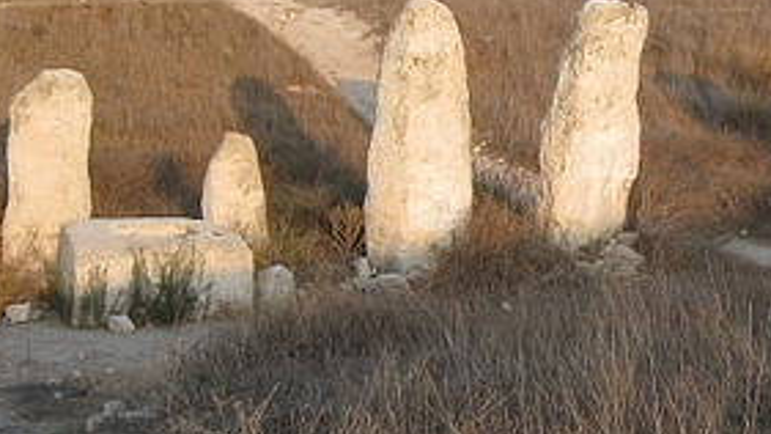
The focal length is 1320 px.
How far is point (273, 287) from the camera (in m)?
9.336
